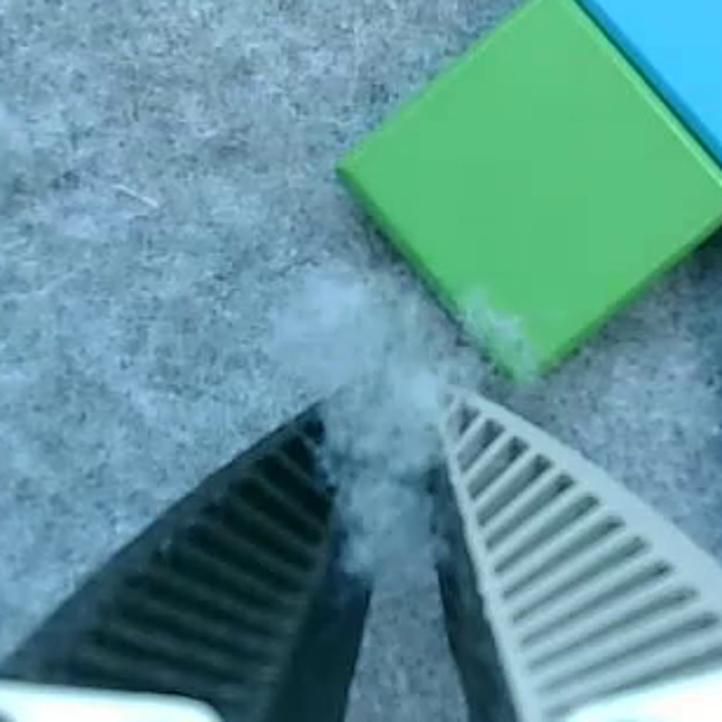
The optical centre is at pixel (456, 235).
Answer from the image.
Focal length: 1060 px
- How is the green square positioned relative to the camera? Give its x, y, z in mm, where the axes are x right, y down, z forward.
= (9, -6, 121)
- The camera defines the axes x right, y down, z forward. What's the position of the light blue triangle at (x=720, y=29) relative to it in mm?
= (30, -24, 121)
